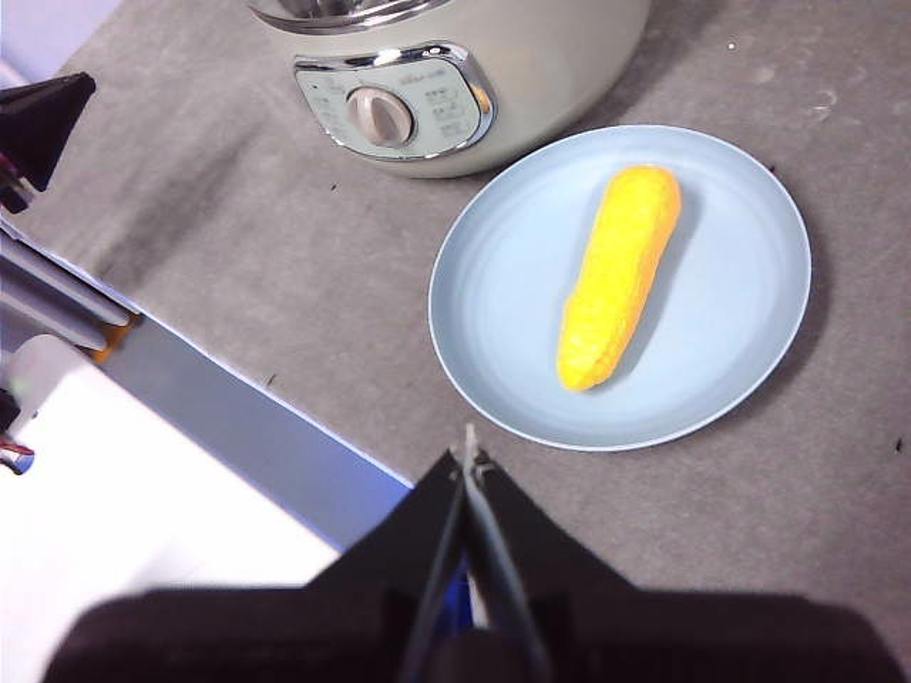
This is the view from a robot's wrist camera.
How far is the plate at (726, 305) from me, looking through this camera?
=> Approx. 330 millimeters
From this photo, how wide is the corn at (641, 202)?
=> Approx. 36 millimeters
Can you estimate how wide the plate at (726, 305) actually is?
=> Approx. 196 millimeters
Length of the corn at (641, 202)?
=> Approx. 127 millimeters
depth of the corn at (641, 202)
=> Approx. 333 millimeters
